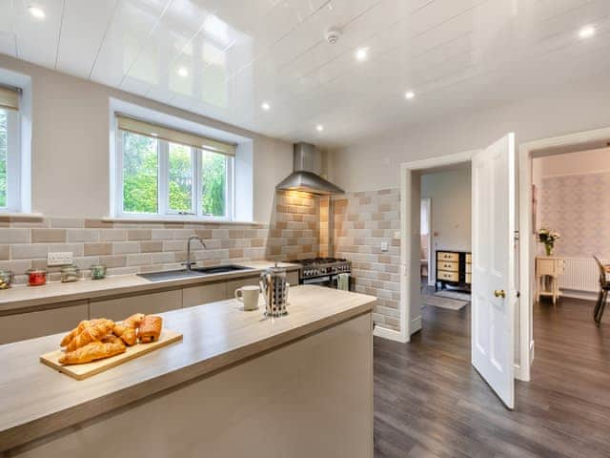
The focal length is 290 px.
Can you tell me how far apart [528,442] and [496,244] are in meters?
1.30

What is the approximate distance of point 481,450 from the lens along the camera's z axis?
5.60 feet

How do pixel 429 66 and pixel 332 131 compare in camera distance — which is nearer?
pixel 429 66

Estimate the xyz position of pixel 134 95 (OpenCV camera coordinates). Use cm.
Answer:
(-142, -111, 243)

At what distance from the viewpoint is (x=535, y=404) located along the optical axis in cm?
214

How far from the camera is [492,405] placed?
2.14 metres

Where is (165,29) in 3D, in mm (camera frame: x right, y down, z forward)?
(-778, -1112, 1620)

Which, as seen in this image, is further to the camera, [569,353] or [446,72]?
[569,353]

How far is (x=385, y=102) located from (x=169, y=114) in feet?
6.42

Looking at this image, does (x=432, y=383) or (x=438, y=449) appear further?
(x=432, y=383)

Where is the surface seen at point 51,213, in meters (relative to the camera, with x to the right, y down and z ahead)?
(-1.80, -0.11, 2.07)

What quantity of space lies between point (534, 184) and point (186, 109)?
6.09 meters

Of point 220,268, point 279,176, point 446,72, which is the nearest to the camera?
point 446,72

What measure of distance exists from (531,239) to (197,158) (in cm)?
336

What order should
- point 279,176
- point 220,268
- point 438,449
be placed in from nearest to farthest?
point 438,449 → point 220,268 → point 279,176

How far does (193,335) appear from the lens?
1.01 metres

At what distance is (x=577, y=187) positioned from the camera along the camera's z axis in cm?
551

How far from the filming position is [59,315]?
1.69 metres

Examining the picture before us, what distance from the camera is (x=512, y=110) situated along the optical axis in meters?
2.57

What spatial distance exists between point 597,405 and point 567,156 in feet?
17.3

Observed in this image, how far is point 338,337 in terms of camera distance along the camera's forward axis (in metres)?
1.32

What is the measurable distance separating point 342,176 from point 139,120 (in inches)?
96.3

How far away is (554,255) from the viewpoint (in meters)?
5.63
